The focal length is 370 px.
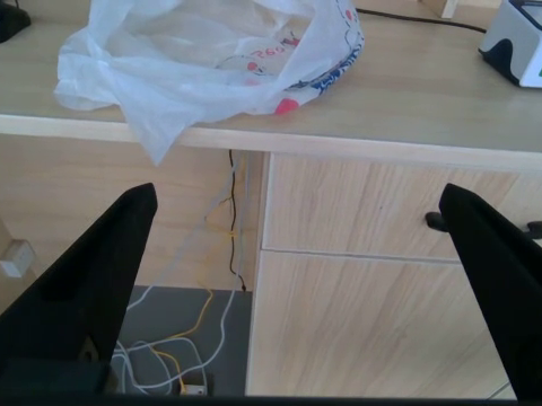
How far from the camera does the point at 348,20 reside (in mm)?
396

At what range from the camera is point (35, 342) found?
70 millimetres

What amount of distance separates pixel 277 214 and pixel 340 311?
0.647 ft

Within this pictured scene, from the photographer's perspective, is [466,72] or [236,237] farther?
[236,237]

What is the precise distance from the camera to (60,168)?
3.061ft

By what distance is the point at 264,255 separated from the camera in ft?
1.377

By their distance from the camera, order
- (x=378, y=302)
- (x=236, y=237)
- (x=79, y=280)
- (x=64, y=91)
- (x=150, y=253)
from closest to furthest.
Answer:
(x=79, y=280)
(x=64, y=91)
(x=378, y=302)
(x=236, y=237)
(x=150, y=253)

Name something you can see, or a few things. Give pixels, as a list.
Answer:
- bag (218, 62)

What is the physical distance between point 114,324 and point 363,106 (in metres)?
0.317

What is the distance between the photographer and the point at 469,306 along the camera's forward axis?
0.481 m

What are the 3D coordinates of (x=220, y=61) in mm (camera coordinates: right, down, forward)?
(-54, -154, 408)

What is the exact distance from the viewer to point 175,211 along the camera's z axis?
1018mm

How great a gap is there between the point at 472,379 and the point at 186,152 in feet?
2.413

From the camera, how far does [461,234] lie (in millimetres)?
122

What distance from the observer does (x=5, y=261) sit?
1.060 meters

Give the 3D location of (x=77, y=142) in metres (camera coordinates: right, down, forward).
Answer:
(-0.453, -0.141, 0.879)

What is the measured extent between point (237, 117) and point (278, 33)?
0.227m

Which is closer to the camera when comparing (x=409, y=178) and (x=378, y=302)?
(x=409, y=178)
